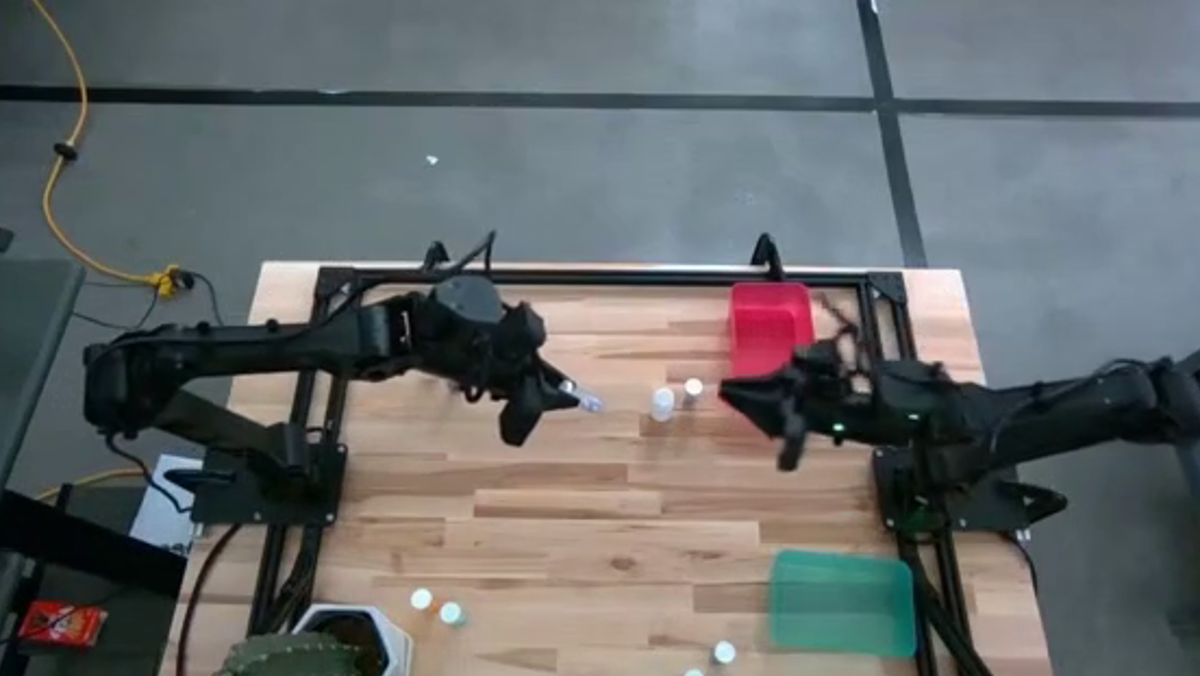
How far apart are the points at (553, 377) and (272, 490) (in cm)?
40.9
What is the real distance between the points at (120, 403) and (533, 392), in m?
0.403
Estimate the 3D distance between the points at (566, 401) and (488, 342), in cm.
12.2
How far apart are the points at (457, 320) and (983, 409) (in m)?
0.562
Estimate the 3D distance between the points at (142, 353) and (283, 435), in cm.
22.6
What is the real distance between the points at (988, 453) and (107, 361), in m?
1.004
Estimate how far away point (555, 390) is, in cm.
82.5
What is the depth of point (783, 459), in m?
0.724
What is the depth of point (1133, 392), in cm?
70.6
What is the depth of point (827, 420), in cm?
75.9
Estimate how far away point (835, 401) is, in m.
0.745
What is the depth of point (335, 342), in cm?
70.3
